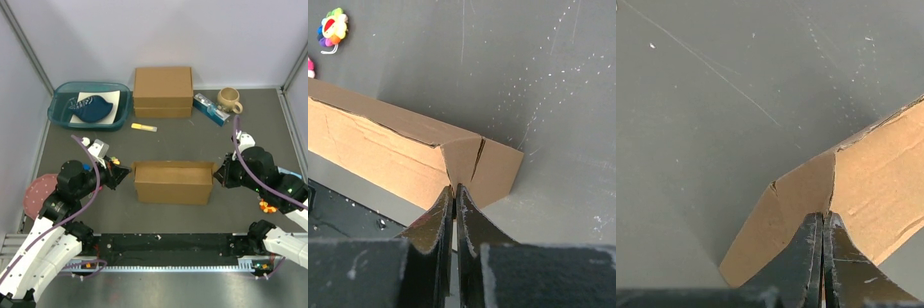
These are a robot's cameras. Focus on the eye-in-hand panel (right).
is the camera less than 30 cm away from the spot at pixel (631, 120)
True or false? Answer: False
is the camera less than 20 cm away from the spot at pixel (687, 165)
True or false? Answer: False
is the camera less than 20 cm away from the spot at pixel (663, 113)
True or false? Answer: False
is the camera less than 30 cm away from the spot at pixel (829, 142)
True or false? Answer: False
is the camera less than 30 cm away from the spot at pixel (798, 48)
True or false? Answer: False
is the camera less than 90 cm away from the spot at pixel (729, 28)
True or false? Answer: True
